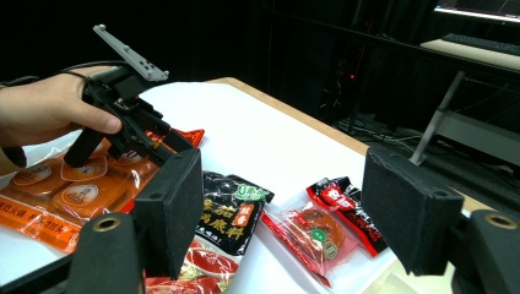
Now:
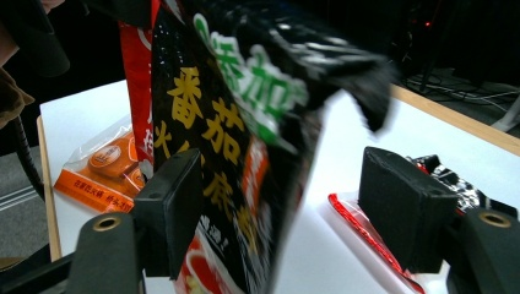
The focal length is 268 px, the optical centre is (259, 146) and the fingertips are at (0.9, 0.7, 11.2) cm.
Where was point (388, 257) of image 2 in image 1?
[303, 259]
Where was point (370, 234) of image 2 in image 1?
[290, 240]
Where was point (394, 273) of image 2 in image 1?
[307, 272]
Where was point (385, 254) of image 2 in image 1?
[301, 256]
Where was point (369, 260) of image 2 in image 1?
[289, 263]
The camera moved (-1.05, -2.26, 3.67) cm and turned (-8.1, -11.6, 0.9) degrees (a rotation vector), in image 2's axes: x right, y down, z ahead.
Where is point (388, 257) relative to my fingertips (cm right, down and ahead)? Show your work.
In image 1: (303, 259)
Lens distortion: small
Corrected for the turn = (303, 259) rotated by (8.1, 11.6, -0.9) degrees = (359, 220)
Parallax in y = 220 − 257 = -37 px
Pixels from centre = 220 − 146 = 74 px
Depth = (focal length × move down − pixels from centre × move ahead) / parallax = (268 × (-2.26) − 74 × 3.67) / (-37) = (-605.68 − 271.58) / (-37) = -877.26 / (-37) = 23.7 cm
Right of the camera = (x − centre x) × depth / focal length = (388 − 259) × 23.7 / 268 = 11.4 cm
Down from the camera = (y − centre y) × depth / focal length = (257 − 146) × 23.7 / 268 = 9.8 cm
From the fingertips = (right, down, depth) − fingertips = (11.4, 9.8, 23.7) − (0.9, 0.7, 11.2) = (10.5, 9.1, 12.5) cm
Between the fingers? no
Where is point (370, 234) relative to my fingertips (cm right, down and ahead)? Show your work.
In image 1: (290, 240)
Lens distortion: small
Corrected for the turn = (290, 240) rotated by (8.1, 11.6, -0.9) degrees = (346, 201)
Parallax in y = 201 − 234 = -33 px
Pixels from centre = 201 − 146 = 55 px
Depth = (focal length × move down − pixels from centre × move ahead) / parallax = (268 × (-2.26) − 55 × 3.67) / (-33) = (-605.68 − 201.85) / (-33) = -807.53 / (-33) = 24.5 cm
Right of the camera ≈ 10.3 cm
Down from the camera ≈ 8.1 cm
From the fingertips = (right, down, depth) − fingertips = (10.3, 8.1, 24.5) − (0.9, 0.7, 11.2) = (9.4, 7.4, 13.3) cm
Between the fingers? no
